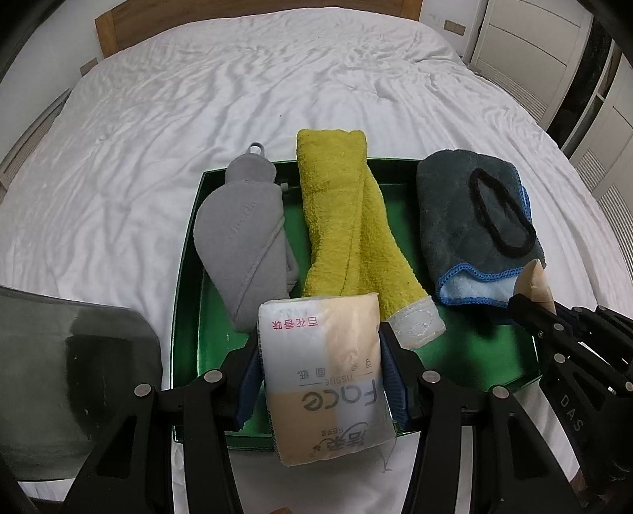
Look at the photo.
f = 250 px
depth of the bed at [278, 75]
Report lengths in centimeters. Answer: ~35.2 centimeters.
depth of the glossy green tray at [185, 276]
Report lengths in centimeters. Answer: ~14.7 centimeters.
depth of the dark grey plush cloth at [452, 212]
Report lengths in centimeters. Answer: ~16.9 centimeters.
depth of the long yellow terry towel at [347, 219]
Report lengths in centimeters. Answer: ~15.1 centimeters.
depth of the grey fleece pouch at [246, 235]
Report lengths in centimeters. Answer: ~13.6 centimeters.
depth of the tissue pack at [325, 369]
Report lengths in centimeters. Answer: ~9.0 centimeters.
